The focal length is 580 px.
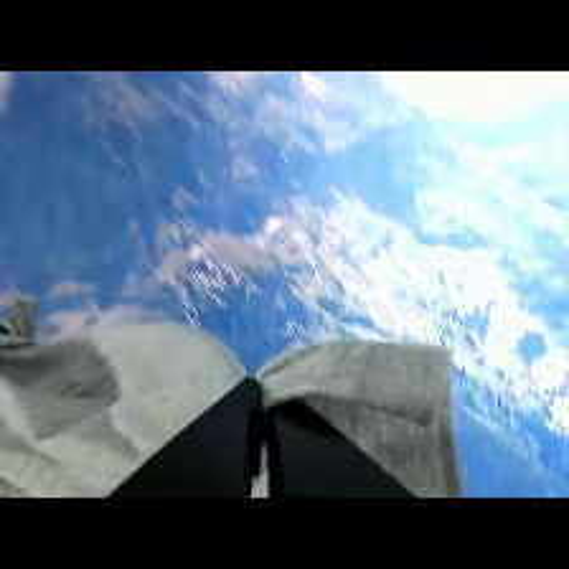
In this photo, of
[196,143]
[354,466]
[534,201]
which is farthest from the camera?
[196,143]

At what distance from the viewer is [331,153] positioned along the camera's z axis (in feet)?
1.531

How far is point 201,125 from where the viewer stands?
544mm

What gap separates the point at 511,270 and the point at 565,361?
68 millimetres

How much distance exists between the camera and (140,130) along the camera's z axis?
583 millimetres

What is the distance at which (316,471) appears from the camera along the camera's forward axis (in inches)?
5.09

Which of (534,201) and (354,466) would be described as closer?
(354,466)

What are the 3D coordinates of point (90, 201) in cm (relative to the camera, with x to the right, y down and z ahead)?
(-16.4, -11.9, 60.7)

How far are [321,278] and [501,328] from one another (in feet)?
0.458

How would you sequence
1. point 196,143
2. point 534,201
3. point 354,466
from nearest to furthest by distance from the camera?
point 354,466
point 534,201
point 196,143

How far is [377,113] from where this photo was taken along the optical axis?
44.2cm

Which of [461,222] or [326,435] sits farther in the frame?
[461,222]

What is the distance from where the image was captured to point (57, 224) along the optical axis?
2.057 feet

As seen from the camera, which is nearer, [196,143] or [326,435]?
[326,435]

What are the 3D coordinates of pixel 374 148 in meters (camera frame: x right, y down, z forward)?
(0.097, -0.128, 0.444)

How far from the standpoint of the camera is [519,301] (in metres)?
0.390

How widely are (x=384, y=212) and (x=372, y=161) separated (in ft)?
0.134

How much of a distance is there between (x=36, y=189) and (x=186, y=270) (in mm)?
217

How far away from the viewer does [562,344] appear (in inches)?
14.82

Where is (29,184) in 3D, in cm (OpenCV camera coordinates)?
(-23.7, -14.3, 63.4)

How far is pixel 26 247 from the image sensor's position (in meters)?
0.650

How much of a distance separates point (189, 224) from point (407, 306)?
0.716 feet

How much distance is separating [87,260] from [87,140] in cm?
12.9
